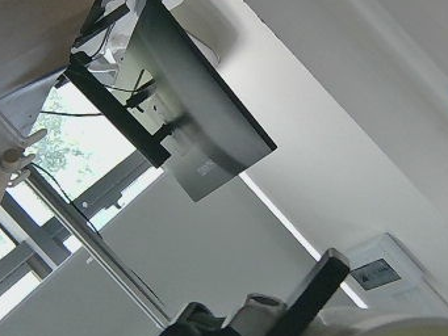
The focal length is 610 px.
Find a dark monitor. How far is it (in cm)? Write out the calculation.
Location: (188, 113)
Edge pixels: (126, 51), (230, 178)
Apparent span = sqrt((230 - 126)**2 + (178 - 51)**2) = 164 px
Actual span ~ 30.8 cm
Depth = focal length * actual span / apparent span = 610 * 30.8 / 164 = 114.6 cm
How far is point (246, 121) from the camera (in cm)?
97.3
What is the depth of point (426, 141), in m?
2.431
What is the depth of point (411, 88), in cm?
249.4
